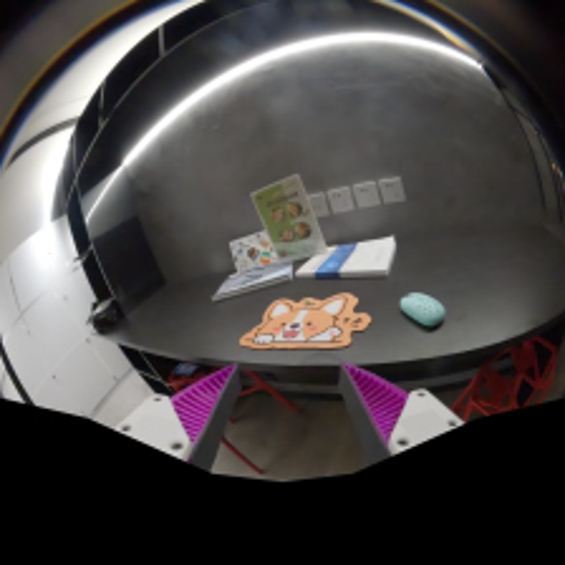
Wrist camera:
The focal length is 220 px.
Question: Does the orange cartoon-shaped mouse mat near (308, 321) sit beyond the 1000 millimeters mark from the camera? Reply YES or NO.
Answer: NO

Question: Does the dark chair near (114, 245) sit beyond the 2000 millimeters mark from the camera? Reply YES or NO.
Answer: NO

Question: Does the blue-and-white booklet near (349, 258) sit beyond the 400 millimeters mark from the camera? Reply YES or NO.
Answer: YES

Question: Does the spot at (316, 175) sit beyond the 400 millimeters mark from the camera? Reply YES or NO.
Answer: YES

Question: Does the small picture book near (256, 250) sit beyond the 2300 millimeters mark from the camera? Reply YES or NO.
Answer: NO

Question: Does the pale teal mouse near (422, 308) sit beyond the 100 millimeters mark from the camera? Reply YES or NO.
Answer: YES

